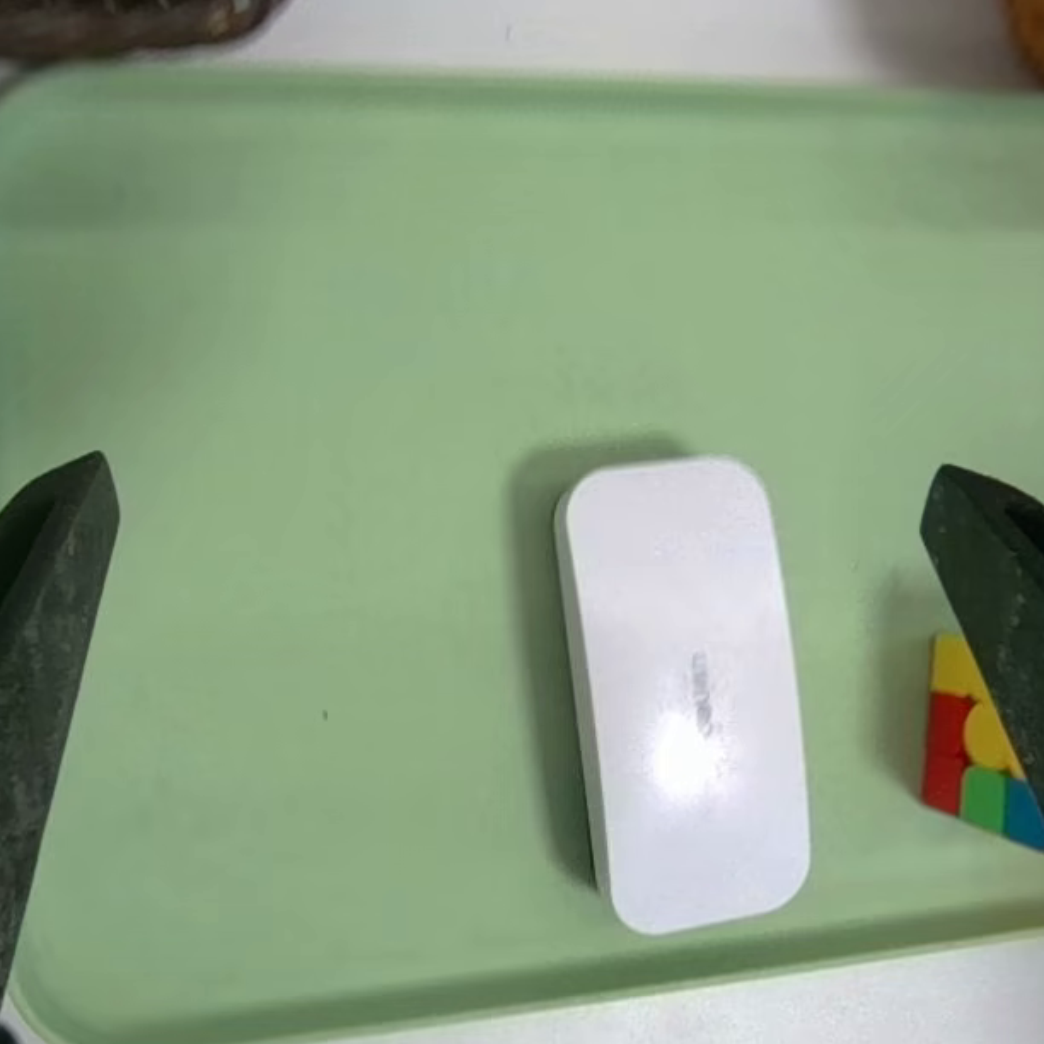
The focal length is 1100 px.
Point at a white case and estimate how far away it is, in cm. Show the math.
Pixel: (684, 690)
Opposite edges: (657, 460), (715, 926)
Span in pixels = sqrt((715 - 657)**2 + (926 - 460)**2) = 470 px
Actual span ~ 13.1 cm
Depth = focal length * actual span / span in pixels = 1100 * 13.1 / 470 = 30.7 cm
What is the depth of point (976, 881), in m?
0.352
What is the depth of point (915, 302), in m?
0.356
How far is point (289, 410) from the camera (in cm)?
31.4
